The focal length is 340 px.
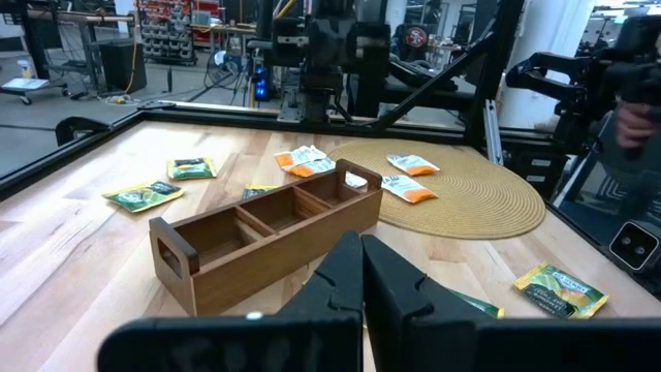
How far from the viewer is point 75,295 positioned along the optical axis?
0.904ft

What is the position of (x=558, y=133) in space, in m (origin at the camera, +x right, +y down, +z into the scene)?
(0.576, -0.144, 0.849)

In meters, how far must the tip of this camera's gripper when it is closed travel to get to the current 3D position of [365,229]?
0.296

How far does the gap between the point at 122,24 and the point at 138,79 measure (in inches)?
23.87

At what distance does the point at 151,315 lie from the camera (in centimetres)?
26.5

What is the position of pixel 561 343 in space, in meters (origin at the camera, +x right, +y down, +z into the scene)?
(0.025, 0.017, 0.037)

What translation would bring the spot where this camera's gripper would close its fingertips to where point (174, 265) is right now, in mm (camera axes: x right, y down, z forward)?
(-139, 41, 159)

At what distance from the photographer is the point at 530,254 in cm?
39.0

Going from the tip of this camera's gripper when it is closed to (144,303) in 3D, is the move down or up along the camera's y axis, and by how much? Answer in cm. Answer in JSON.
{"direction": "down", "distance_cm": 7.5}

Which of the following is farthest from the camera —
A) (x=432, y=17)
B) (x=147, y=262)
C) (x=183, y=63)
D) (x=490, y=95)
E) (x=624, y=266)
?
(x=183, y=63)

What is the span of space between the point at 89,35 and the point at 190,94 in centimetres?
111.8

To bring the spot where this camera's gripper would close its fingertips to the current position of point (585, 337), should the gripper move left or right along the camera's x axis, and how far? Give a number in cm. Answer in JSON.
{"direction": "right", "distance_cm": 1.8}

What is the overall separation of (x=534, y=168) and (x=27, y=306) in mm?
1045

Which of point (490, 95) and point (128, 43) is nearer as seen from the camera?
point (490, 95)

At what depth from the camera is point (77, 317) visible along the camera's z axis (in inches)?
10.09

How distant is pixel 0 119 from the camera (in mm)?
2624

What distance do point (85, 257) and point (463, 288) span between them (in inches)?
14.44

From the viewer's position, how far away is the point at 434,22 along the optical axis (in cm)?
305.3

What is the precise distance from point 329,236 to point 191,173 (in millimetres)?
260

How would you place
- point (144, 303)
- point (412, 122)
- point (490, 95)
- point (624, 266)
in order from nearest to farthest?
point (144, 303)
point (624, 266)
point (490, 95)
point (412, 122)

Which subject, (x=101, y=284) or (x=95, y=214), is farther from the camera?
(x=95, y=214)

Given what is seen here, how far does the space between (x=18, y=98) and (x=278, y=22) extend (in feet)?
13.015

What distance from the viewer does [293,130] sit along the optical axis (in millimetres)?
734

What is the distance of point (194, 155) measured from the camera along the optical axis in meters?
0.561

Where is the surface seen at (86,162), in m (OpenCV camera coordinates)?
(-0.374, -0.041, 0.500)

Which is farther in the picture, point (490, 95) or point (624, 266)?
point (490, 95)

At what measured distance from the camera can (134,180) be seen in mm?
465
